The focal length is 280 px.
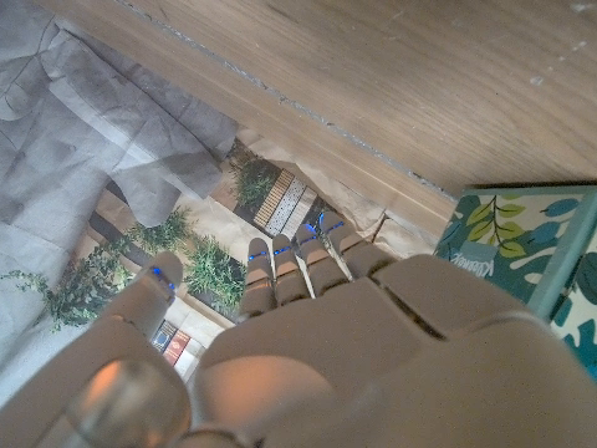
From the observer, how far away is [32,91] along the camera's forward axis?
21.25 inches

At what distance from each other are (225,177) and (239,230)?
0.103m

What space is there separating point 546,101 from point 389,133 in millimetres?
128

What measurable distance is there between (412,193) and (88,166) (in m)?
0.623

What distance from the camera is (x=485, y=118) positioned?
179mm

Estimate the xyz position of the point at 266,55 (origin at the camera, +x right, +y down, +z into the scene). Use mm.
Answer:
(-28, -135, 246)

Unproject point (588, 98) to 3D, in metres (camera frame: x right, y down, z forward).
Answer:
(0.129, -0.051, 0.132)

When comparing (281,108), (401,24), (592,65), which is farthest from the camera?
(281,108)

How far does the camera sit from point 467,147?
219 mm

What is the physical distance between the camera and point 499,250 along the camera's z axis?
0.213m

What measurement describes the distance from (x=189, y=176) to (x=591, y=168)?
0.552 m

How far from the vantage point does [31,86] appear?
0.539 metres

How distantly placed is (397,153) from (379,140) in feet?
0.086

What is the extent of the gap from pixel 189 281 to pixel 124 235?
157 mm

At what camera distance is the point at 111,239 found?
0.556 metres

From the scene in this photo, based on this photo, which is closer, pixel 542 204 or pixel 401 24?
pixel 401 24

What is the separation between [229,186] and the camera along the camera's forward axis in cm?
55.7

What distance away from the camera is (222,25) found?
23.8 centimetres

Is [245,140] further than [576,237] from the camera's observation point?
Yes

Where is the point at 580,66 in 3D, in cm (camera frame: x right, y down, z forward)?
(11.4, -5.9, 12.1)

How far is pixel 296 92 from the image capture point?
286 millimetres

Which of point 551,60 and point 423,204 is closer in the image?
point 551,60

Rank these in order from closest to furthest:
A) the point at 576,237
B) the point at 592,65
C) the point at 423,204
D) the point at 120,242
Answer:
the point at 592,65, the point at 576,237, the point at 423,204, the point at 120,242
